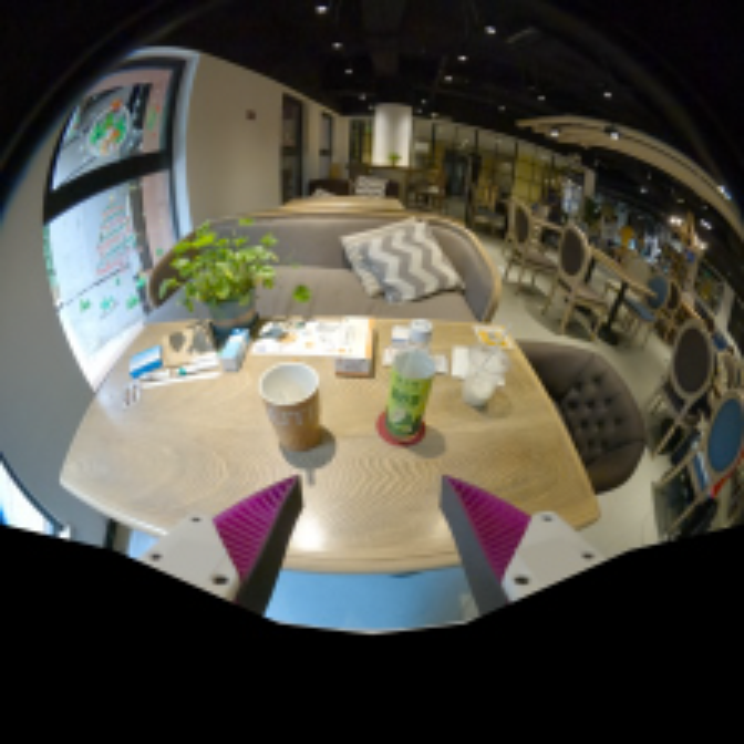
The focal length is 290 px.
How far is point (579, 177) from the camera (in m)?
4.100
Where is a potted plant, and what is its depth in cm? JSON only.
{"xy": [220, 274], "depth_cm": 57.3}
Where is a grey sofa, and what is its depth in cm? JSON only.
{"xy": [333, 267], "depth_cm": 158.9}
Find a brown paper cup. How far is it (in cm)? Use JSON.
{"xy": [293, 406], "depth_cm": 38.5}
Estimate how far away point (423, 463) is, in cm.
46.6
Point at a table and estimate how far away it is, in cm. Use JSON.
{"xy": [200, 466], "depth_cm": 41.9}
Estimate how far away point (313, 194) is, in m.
3.466
